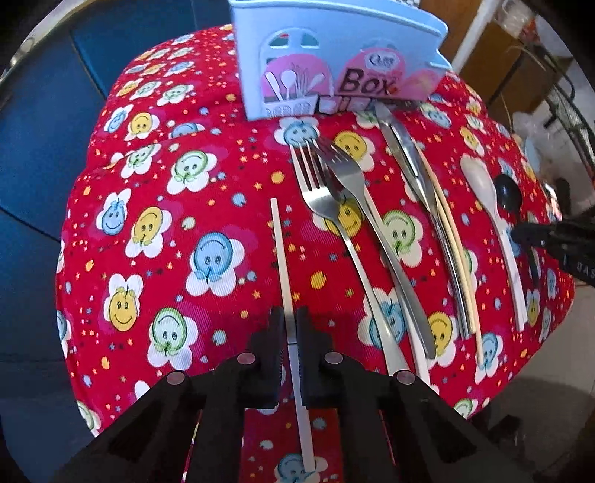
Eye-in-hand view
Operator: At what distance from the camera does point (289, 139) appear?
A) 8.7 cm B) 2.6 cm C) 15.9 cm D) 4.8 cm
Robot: C) 15.9 cm
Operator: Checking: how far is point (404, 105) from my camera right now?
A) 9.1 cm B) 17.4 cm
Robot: B) 17.4 cm
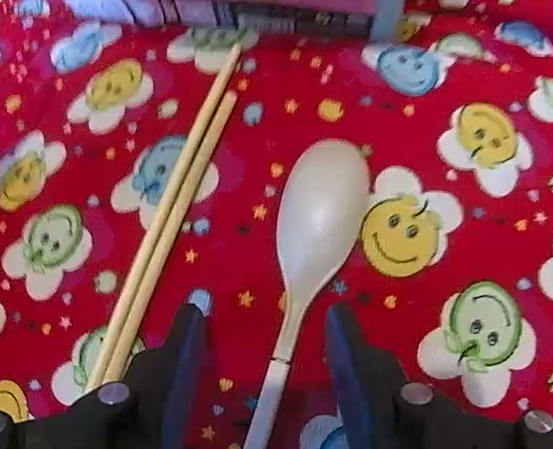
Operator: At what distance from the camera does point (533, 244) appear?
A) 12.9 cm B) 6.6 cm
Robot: A) 12.9 cm
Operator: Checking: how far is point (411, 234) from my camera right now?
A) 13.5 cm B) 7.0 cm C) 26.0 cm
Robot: A) 13.5 cm
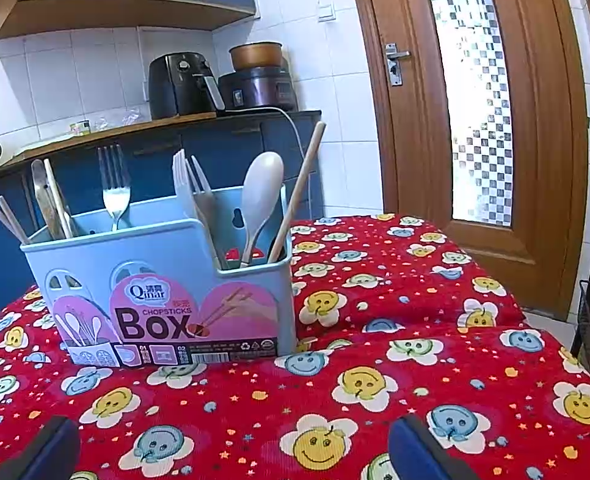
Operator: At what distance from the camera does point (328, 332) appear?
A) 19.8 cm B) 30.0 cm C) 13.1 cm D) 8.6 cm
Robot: B) 30.0 cm
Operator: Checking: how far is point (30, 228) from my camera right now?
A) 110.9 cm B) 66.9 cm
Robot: B) 66.9 cm
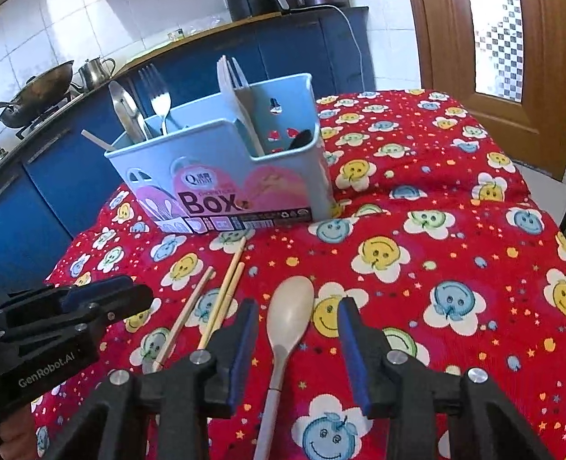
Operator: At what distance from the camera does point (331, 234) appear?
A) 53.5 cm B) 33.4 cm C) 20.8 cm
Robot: C) 20.8 cm
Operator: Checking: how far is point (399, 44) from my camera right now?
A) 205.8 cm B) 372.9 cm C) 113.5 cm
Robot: C) 113.5 cm
